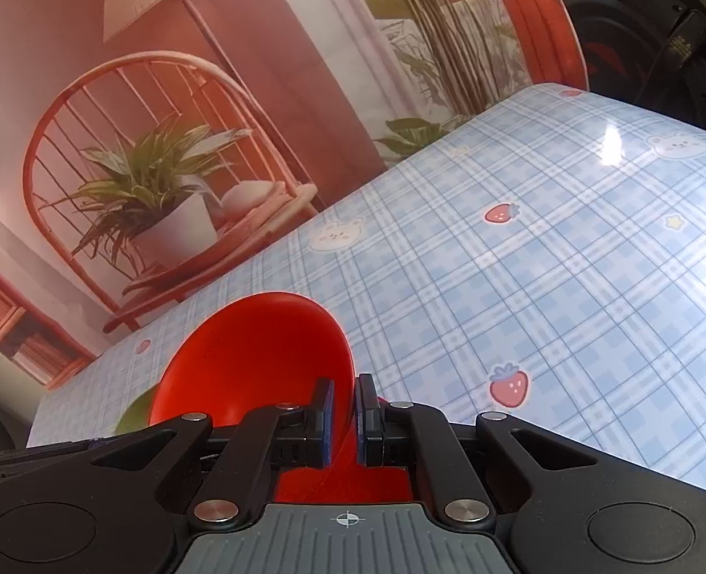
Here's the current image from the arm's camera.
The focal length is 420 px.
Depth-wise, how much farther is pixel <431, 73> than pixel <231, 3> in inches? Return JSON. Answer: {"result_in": 5.1}
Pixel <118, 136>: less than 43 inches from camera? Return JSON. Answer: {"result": true}
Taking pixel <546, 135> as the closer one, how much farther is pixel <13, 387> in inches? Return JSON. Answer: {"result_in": 29.6}
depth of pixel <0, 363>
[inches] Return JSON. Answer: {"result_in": 42.2}
